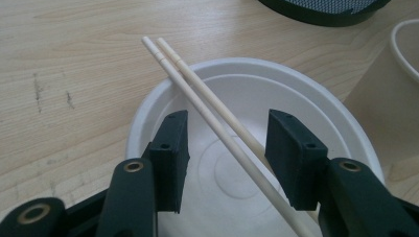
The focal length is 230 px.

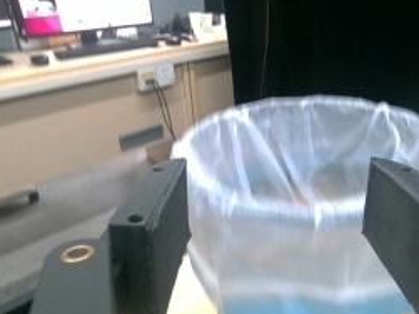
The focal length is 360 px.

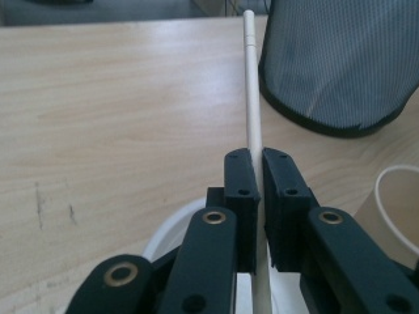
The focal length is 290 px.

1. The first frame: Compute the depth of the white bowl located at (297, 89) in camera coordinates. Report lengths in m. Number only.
0.147
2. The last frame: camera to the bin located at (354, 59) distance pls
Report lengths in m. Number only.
0.265
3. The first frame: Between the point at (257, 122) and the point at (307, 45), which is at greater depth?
point at (307, 45)
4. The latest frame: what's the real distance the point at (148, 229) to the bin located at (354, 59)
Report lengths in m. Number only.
0.243
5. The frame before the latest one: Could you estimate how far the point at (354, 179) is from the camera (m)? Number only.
0.400
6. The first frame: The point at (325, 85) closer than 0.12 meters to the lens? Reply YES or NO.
NO
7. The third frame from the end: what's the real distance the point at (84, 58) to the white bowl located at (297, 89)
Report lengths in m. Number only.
0.182
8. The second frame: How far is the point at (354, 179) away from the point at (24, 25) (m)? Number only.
1.628
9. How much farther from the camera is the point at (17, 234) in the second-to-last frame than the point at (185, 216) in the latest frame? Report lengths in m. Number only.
1.547
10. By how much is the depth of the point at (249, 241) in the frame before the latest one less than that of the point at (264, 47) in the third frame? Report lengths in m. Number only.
0.119
